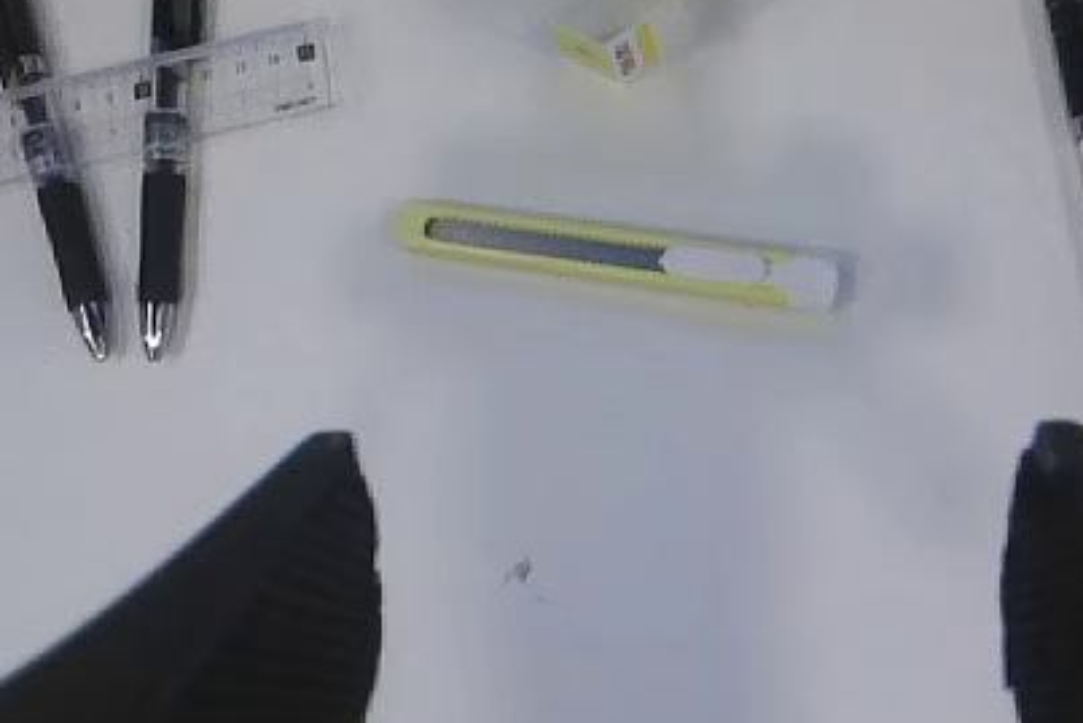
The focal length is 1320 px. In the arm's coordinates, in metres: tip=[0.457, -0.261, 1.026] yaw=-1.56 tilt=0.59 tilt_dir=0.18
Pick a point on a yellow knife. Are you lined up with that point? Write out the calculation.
Yellow knife: at (622, 259)
Spot straight below the gripper: (767, 419)
Gap right in the picture ≈ -0.040 m
Gap up in the picture ≈ 0.044 m
Picture right, in the arm's axes = (cos(yaw), sin(yaw)) = (cos(-1.56), sin(-1.56)) = (0.011, -1.000)
Picture up, in the arm's axes = (-sin(yaw), cos(yaw)) = (1.000, 0.011)
Move = gap right × picture right + gap up × picture up = -0.040 × (0.011, -1.000) + 0.044 × (1.000, 0.011) = (0.044, 0.040) m
New position = tip + move = (0.457, -0.261) + (0.044, 0.040) = (0.501, -0.221) m
Length of the move = √(0.044² + 0.040²) = 0.059 m
Lined up (within 0.02 m)? 0.059 ≥ 0.02, so no
